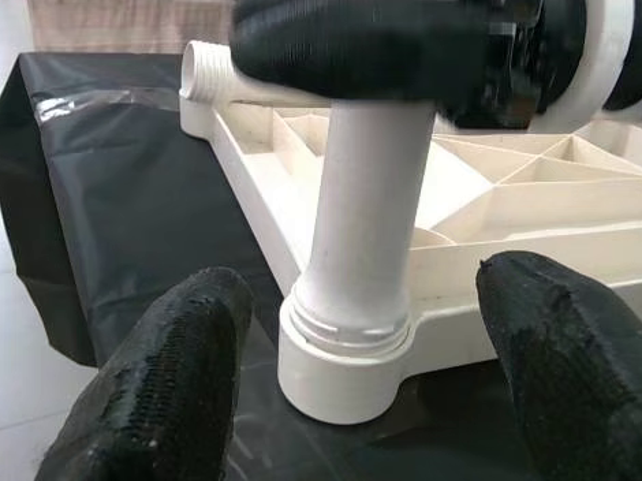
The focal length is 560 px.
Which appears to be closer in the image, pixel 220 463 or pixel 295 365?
pixel 220 463

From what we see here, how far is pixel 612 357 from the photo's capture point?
65mm

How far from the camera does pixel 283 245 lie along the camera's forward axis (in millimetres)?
292

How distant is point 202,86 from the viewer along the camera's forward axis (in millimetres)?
469

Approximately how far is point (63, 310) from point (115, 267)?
631mm

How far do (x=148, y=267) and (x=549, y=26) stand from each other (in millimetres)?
243

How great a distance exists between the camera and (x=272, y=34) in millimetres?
137

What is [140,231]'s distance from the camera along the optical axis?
0.350 m

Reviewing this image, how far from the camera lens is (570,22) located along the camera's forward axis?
0.154 m

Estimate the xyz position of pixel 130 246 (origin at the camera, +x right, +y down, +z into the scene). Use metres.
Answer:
(-0.114, 0.003, 0.334)

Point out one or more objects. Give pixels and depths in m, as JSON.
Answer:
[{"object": "socket", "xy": [342, 364], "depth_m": 0.219}]

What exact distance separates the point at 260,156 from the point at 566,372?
40.7 centimetres

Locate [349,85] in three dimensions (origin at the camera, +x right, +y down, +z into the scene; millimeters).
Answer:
(7, -40, 142)

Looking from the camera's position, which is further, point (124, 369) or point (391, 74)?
point (391, 74)

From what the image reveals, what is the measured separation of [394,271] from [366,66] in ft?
0.308

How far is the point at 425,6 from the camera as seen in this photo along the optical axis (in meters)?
0.139

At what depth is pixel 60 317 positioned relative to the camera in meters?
0.879

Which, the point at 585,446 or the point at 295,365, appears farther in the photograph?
the point at 295,365
